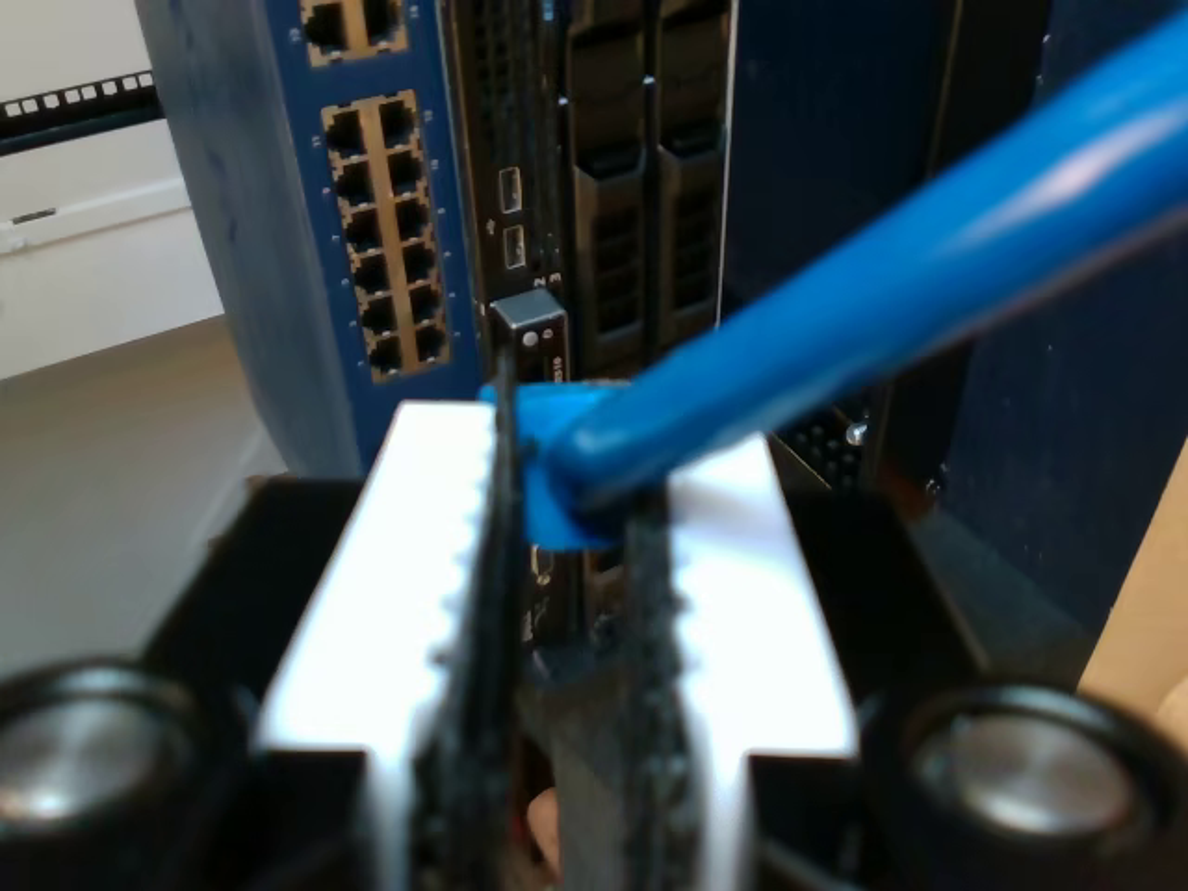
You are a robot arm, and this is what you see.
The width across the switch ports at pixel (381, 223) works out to 2.6 centimetres.
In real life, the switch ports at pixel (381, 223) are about 8.7 centimetres long.
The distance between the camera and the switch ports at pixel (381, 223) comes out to 33.8 centimetres.
